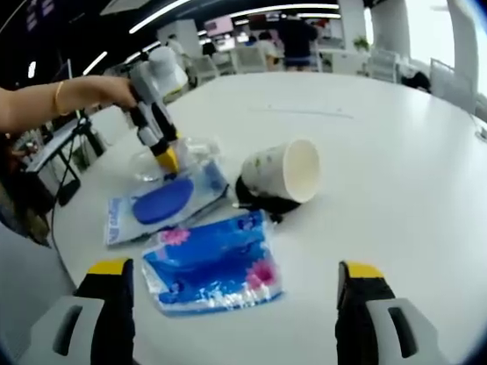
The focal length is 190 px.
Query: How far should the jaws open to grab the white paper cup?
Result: Something like 5.6 cm.
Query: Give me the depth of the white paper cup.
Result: I'd say 17.4 cm.
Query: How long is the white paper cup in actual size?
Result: Roughly 8.9 cm.
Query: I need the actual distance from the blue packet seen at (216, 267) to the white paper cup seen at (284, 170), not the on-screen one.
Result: approx 11.5 cm
